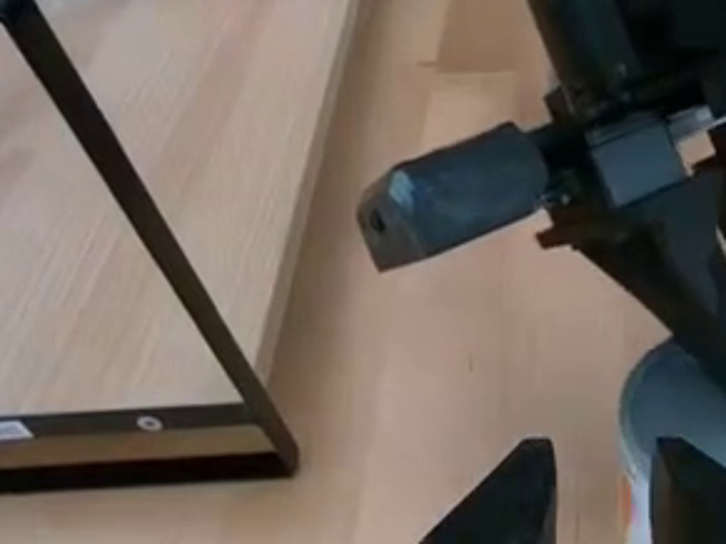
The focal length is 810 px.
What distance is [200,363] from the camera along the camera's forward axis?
0.294m

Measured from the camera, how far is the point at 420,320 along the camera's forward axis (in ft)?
1.108

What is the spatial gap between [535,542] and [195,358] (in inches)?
9.36

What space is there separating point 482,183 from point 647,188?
4.4 centimetres

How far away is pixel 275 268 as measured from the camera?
0.312m

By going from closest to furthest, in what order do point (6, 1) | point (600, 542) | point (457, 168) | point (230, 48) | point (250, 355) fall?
1. point (6, 1)
2. point (457, 168)
3. point (600, 542)
4. point (250, 355)
5. point (230, 48)

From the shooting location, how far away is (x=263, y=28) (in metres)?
0.444

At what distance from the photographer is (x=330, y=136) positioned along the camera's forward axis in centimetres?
43.8

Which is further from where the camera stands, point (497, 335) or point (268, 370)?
point (497, 335)

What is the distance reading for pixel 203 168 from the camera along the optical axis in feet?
1.205

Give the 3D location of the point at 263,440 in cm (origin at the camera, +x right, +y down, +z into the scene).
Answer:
(-3.3, 5.8, 28.4)

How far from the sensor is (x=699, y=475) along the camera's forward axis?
3.35 inches

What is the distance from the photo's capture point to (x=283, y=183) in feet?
1.136

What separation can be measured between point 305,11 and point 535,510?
1.334ft

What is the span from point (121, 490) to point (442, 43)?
0.303 m

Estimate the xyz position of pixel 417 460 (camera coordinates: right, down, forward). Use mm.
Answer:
(21, 70, 298)

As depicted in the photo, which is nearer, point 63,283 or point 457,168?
point 457,168

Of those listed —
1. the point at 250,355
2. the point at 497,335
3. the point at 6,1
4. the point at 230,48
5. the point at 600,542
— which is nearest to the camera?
the point at 6,1

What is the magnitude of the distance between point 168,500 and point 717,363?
0.654 feet

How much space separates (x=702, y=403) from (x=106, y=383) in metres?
0.200

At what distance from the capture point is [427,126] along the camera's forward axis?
1.397 feet

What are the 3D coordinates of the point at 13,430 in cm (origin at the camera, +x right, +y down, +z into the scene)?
(-11.6, 5.4, 29.7)

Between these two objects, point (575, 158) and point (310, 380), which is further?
point (310, 380)
